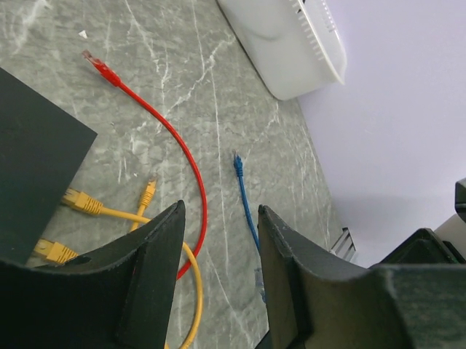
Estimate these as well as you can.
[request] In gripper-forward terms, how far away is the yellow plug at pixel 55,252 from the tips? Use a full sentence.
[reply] Only counting the approach direction, the yellow plug at pixel 55,252 is forward of the fingertip plane by 0.006 m.
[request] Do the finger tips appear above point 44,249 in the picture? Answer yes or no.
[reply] Yes.
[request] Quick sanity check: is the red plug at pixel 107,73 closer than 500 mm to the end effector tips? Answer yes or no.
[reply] yes
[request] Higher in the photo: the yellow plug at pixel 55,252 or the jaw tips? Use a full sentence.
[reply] In the photo, the jaw tips appear higher than the yellow plug at pixel 55,252.
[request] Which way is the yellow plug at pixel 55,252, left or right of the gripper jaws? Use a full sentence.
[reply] To line up with the yellow plug at pixel 55,252, the gripper must shift left.
